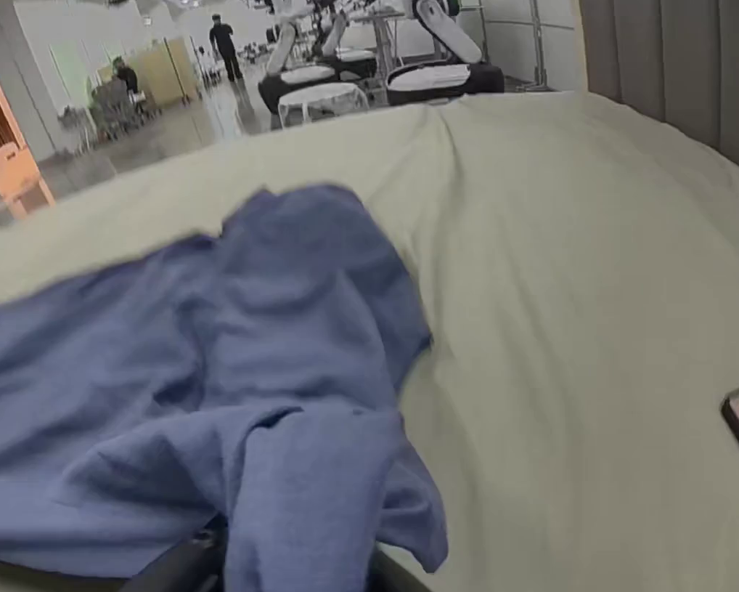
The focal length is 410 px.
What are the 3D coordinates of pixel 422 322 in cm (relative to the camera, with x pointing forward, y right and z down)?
(30.6, 3.9, 1.9)

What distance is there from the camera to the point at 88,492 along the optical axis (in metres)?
0.139

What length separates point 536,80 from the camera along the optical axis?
307.8 cm

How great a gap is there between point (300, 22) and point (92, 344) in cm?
396.3

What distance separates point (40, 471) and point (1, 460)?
50mm

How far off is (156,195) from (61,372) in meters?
0.520

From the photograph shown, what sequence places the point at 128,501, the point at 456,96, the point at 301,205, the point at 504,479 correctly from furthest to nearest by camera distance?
1. the point at 456,96
2. the point at 301,205
3. the point at 504,479
4. the point at 128,501

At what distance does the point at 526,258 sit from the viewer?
363 millimetres

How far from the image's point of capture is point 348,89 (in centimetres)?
146.7

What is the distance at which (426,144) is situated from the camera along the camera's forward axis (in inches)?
26.62

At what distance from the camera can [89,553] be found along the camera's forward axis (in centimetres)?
12.5

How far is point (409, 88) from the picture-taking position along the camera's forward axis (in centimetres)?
227.6

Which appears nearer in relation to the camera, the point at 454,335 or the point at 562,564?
the point at 562,564

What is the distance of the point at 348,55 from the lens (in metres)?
4.432

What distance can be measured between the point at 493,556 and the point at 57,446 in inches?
11.89

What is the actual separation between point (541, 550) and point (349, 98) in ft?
5.051

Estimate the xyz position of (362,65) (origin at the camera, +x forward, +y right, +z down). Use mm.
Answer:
(4463, 43, -2713)

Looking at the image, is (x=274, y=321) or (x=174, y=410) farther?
(x=274, y=321)

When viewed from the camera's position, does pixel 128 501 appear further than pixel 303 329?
No

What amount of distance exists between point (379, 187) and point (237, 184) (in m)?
0.266

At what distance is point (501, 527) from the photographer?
183 millimetres

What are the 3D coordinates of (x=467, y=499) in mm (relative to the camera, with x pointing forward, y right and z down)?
(198, 56, 103)

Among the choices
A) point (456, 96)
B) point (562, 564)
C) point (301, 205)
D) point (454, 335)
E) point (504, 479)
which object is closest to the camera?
point (562, 564)
